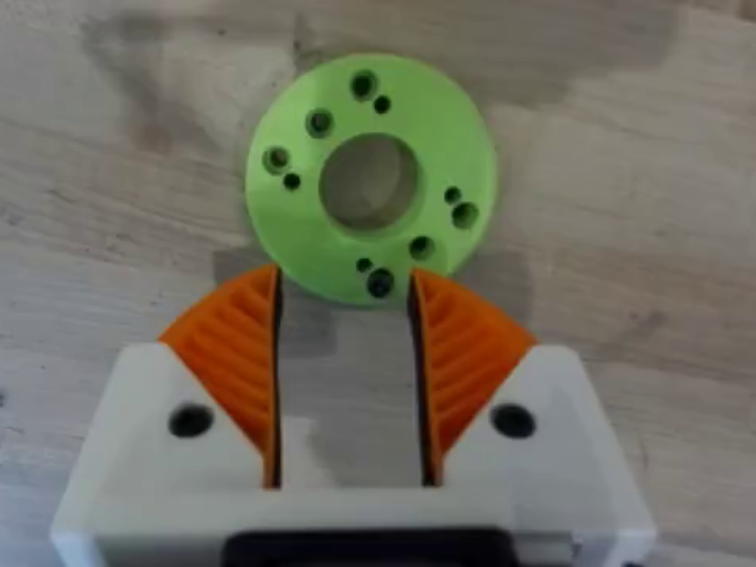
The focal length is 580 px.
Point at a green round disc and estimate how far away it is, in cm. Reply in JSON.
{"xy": [364, 95], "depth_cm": 19.9}
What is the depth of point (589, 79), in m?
0.213
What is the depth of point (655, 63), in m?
0.212
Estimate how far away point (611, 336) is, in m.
0.244
